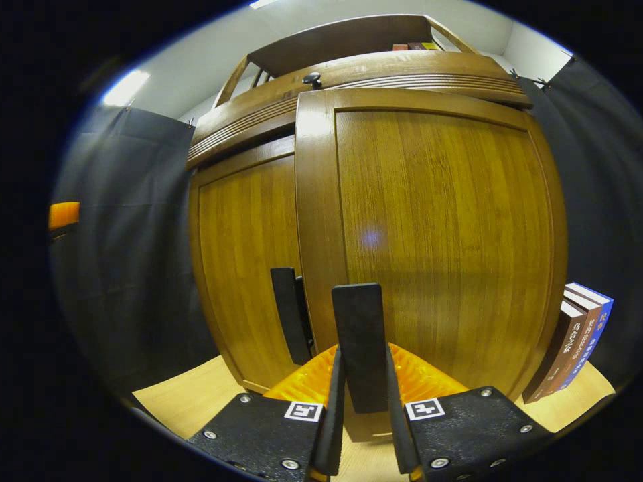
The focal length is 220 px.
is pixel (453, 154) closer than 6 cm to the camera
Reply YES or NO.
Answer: NO
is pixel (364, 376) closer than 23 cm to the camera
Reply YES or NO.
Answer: YES
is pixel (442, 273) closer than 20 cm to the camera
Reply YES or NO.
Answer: YES
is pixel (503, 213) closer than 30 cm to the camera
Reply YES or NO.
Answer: YES
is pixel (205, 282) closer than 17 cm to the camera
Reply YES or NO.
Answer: NO
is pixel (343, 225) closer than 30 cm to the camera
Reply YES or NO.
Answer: YES
